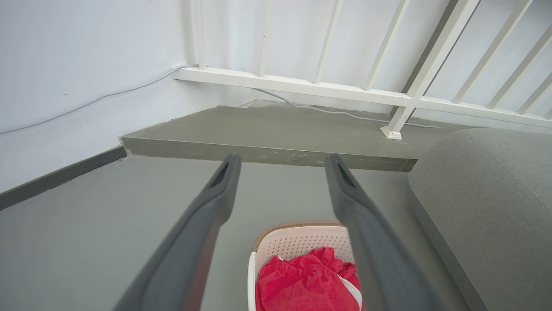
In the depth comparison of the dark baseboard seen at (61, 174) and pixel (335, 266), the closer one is pixel (335, 266).
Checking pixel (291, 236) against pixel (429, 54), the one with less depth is pixel (291, 236).
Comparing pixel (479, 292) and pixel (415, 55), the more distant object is pixel (415, 55).
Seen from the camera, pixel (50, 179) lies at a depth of 0.561 meters.
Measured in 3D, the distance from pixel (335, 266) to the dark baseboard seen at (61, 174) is 0.785 meters.
